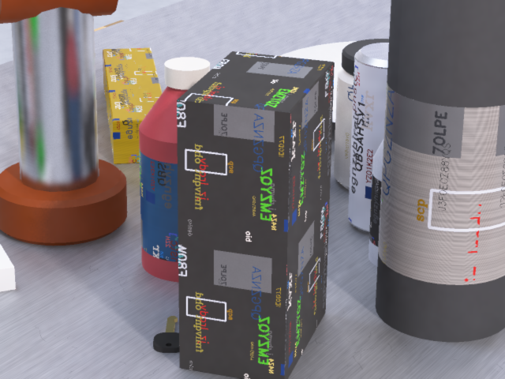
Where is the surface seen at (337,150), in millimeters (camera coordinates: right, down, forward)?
(67, -31, 1078)

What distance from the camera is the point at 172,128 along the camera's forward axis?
893mm

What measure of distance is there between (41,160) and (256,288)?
25.6cm

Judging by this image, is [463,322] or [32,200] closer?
[463,322]

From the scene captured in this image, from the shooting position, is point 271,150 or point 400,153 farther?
point 400,153

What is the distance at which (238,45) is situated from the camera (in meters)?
1.45

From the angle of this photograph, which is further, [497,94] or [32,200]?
[32,200]

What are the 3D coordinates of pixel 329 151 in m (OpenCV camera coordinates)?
(0.047, -0.023, 0.841)

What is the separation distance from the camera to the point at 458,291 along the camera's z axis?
33.16 inches

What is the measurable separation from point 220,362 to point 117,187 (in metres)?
0.23

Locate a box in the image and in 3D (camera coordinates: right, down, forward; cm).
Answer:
(129, 98), at (-10.5, -7.8, 116.6)

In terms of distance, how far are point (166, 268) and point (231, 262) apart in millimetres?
152

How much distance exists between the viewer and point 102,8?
0.95 metres

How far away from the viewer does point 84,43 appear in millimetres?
955

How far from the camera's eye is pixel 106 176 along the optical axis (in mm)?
1011

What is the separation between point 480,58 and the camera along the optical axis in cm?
78.5

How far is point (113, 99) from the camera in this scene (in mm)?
1162

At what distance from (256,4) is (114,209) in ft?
2.18
